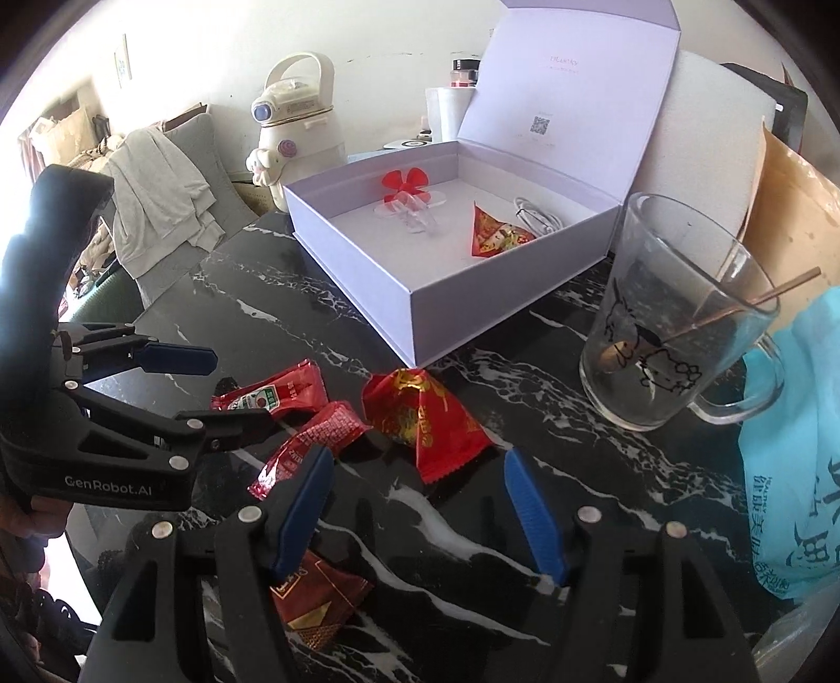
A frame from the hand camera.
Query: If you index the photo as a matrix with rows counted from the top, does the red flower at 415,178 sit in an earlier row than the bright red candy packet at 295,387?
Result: Yes
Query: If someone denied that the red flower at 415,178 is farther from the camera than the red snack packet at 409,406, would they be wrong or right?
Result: Wrong
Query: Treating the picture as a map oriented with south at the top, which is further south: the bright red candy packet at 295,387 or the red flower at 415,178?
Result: The red flower
